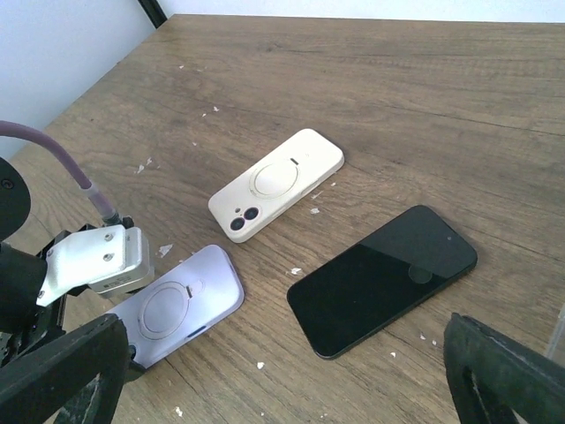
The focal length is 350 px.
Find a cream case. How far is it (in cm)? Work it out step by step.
Position in the image: (275, 183)
Endpoints: (220, 225), (329, 141)
Apparent size = sqrt((329 - 220)^2 + (225 - 141)^2) = 138 px
Physical size: about 15.0 cm
Depth = focal length * physical size / apparent size = 350 * 15.0 / 138 = 38.0 cm
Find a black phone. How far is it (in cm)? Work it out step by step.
Position in the image: (381, 278)
Endpoints: (302, 329), (454, 230)
Apparent size = sqrt((454 - 302)^2 + (329 - 230)^2) = 181 px
Physical size: about 14.8 cm
Depth = focal length * physical size / apparent size = 350 * 14.8 / 181 = 28.6 cm
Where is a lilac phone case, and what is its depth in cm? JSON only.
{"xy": [177, 305], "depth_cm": 32.5}
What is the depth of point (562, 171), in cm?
28.6
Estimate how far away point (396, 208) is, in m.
0.319
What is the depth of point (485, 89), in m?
0.363
